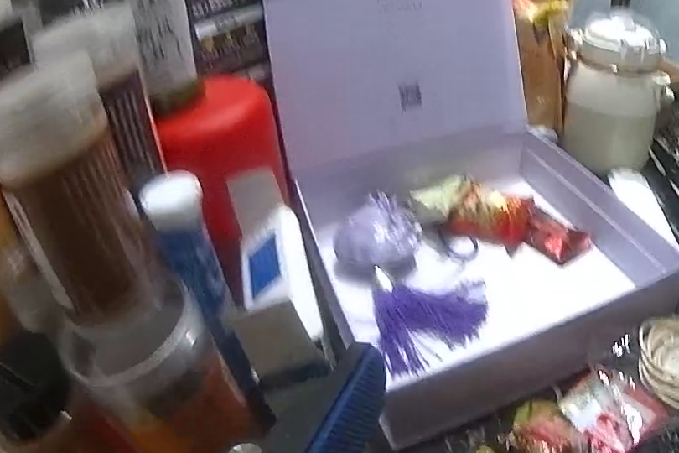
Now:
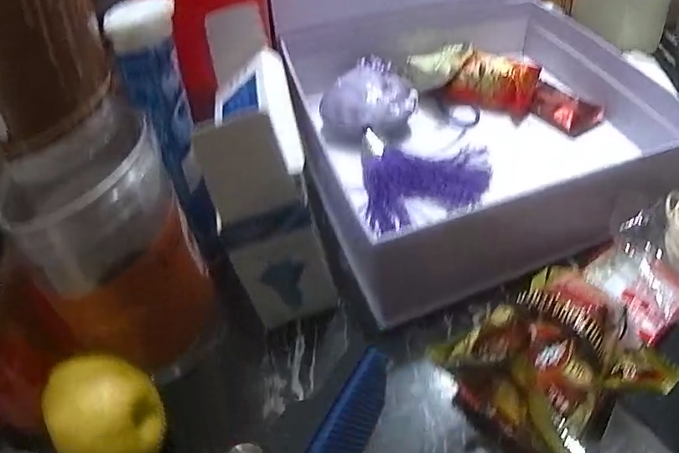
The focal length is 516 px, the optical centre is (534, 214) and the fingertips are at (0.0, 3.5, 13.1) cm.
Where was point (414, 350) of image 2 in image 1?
out of view
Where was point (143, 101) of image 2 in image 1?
[182, 269]
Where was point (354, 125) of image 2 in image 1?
[364, 263]
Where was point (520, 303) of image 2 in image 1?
[500, 443]
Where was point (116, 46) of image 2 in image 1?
[154, 223]
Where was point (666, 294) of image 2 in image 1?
[635, 417]
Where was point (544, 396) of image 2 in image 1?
out of view
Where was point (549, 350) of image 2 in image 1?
out of view
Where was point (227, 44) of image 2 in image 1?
[248, 203]
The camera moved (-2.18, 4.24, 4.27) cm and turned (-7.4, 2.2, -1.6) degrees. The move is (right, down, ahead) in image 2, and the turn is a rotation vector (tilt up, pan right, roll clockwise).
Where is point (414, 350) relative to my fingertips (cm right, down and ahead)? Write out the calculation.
In image 1: out of view, so can't triangulate
Depth by eye ≈ 23.2 cm
Right of the camera ≈ -5.6 cm
Down from the camera ≈ 6.4 cm
Offset = (right, down, depth) - fingertips = (-5.6, 6.4, 23.2) - (0.0, 3.5, 13.1) = (-5.6, 2.9, 10.1) cm
Would closing now pinch that exact spot? no
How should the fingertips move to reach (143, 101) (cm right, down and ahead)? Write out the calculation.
In image 1: (182, 269)
Lens distortion: too large to triangulate
Depth by eye ≈ 16.8 cm
Right of the camera ≈ -16.5 cm
Down from the camera ≈ -4.8 cm
Offset = (right, down, depth) - fingertips = (-16.5, -4.8, 16.8) - (0.0, 3.5, 13.1) = (-16.5, -8.3, 3.7) cm
Would closing now pinch that exact spot? no
